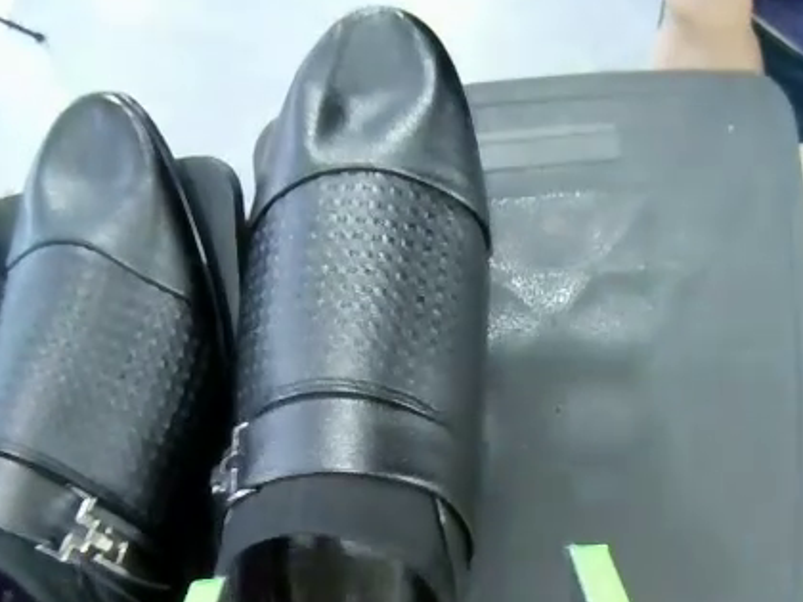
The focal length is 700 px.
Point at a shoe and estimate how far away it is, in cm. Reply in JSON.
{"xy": [350, 471], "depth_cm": 17.3}
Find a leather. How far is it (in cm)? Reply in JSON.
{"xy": [104, 388], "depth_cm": 21.7}
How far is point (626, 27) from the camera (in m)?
1.243
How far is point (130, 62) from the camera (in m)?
1.513
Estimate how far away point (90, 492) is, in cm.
20.6
